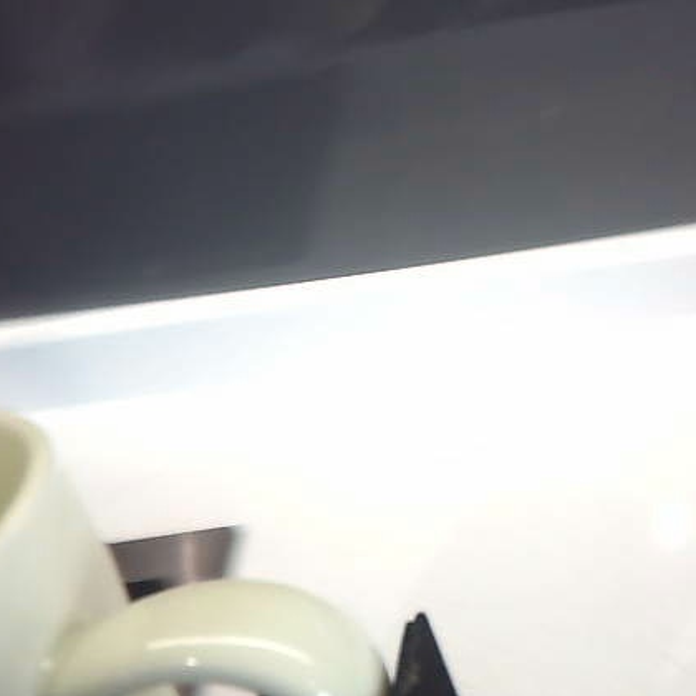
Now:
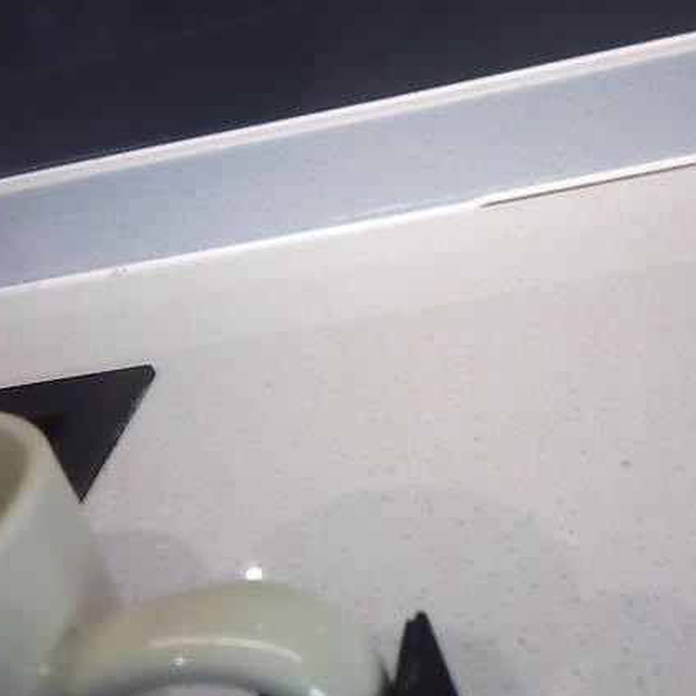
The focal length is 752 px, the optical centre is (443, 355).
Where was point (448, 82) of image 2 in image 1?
[521, 250]
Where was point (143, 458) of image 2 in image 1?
hidden
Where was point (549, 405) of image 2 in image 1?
[646, 606]
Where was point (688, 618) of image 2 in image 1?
out of view
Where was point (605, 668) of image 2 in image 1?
out of view
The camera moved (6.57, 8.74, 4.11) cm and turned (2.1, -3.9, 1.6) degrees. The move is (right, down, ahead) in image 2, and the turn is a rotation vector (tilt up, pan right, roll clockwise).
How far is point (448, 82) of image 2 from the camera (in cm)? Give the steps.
Match in image 1: (521, 250)
Lens distortion: small
Without the rotation = (521, 250) rotated by (-2.1, 3.9, -1.6) degrees = (570, 274)
Shift in y = 274 − 82 = 192 px
Pixels from centre = 274 − 355 = -81 px
Depth = (focal length × move down − pixels from centre × move ahead) / shift = (752 × 8.74 − (-81) × 4.11) / 192 = (6572.48 − (-332.91)) / 192 = 6905.39 / 192 = 36.0 cm
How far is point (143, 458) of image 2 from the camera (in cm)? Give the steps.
Match in image 1: hidden, so can't triangulate
Estimated depth ≈ 25.8 cm
